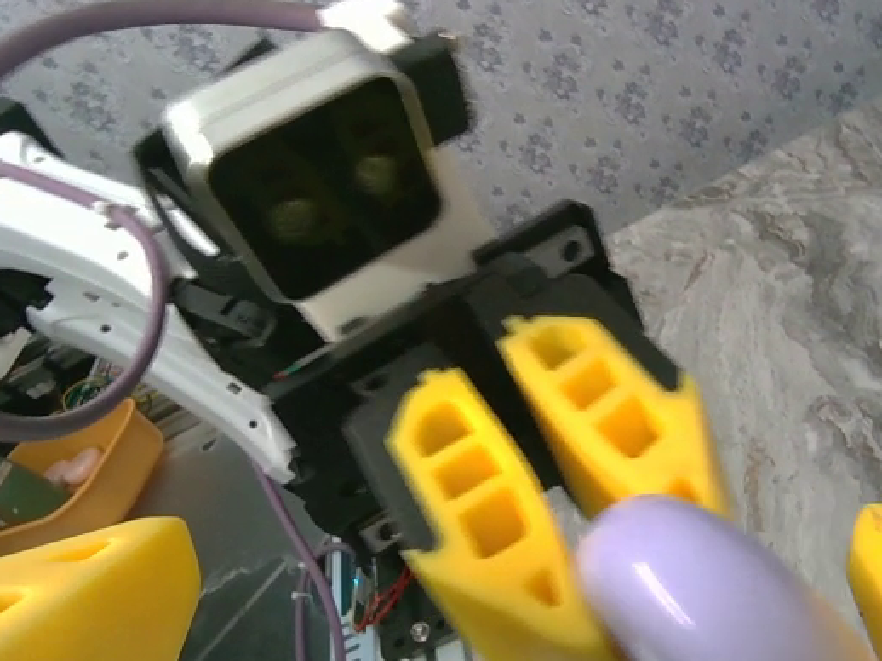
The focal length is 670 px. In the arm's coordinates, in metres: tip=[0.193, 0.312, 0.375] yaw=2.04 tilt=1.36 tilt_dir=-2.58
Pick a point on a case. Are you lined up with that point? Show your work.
Case: at (717, 597)
Spot straight below the gripper: (566, 598)
Error right in the image ≈ 0.024 m
Error up in the image ≈ -0.011 m
Image right, in the arm's axes = (cos(yaw), sin(yaw)) = (cos(2.04), sin(2.04)) = (-0.452, 0.892)
Image up, in the arm's axes = (-sin(yaw), cos(yaw)) = (-0.892, -0.452)
Move = error right × image right + error up × image up = 0.024 × (-0.452, 0.892) + (-0.011) × (-0.892, -0.452) = (-0.001, 0.026) m
New position = tip + move = (0.193, 0.312) + (-0.001, 0.026) = (0.192, 0.338) m
Length of the move = √((-0.001)² + 0.026²) = 0.026 m
Lined up (within 0.02 m)? 0.026 ≥ 0.02, so no
